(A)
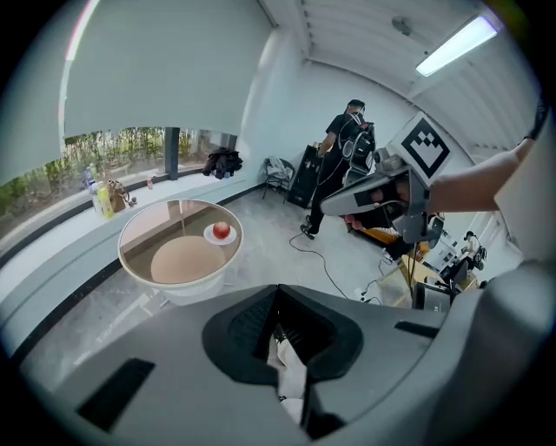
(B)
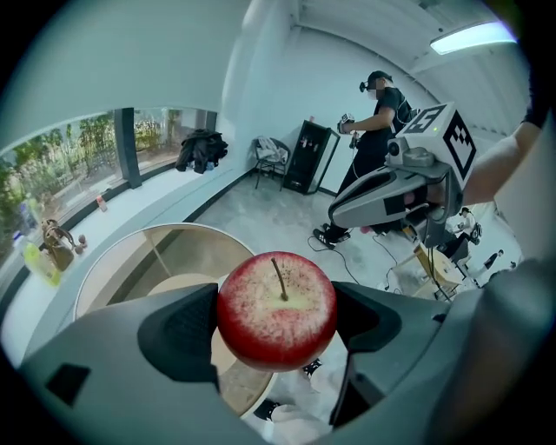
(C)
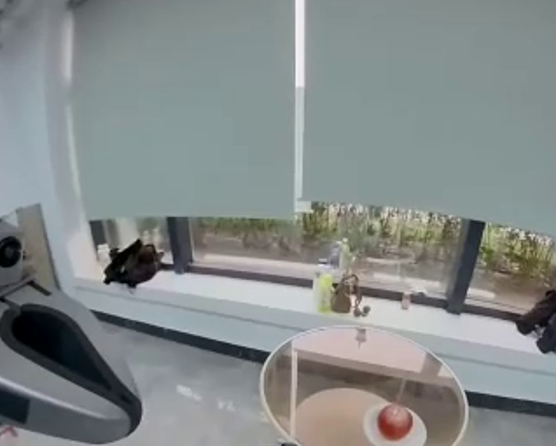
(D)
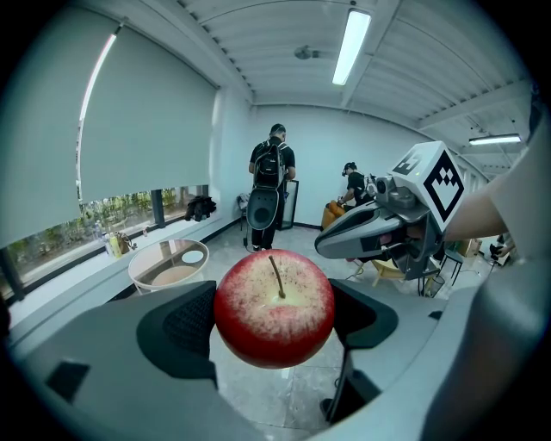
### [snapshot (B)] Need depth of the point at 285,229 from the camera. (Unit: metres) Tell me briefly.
Somewhere near 1.4 m.

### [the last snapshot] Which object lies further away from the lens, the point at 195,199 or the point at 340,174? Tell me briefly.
The point at 340,174, by depth.

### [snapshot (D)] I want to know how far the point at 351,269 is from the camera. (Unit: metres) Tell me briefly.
1.7 m from the camera.

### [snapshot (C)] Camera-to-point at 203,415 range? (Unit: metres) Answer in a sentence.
The point at 203,415 sits about 1.0 m away.

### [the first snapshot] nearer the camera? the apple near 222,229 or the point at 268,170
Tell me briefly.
Looks like the apple near 222,229.

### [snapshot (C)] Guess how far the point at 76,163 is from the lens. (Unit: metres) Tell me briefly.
About 2.0 m.

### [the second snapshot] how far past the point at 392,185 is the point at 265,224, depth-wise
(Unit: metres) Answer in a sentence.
Depth difference is 1.2 m.

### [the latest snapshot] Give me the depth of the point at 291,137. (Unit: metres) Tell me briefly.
Somewhere near 2.7 m.

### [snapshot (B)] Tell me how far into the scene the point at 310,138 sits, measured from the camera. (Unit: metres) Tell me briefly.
Close to 1.9 m.

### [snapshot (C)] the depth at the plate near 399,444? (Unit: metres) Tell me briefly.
0.4 m or so.

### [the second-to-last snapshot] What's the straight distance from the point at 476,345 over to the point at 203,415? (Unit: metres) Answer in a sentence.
It comes to 1.4 m.

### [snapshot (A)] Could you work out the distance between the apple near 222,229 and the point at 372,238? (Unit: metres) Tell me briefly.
approx 2.7 m

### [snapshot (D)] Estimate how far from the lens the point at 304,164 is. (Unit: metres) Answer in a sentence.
It's roughly 2.8 m from the lens.

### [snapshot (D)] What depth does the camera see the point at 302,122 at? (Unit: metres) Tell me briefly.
Around 2.6 m.

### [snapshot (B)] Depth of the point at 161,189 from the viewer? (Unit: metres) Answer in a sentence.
I'd estimate 0.7 m.

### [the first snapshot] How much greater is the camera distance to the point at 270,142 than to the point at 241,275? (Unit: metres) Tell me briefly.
Looks like 1.2 m.

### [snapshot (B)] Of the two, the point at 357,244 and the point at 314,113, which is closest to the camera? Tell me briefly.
The point at 357,244, it seems.

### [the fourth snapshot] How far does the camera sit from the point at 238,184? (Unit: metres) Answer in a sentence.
The depth is 2.8 m.

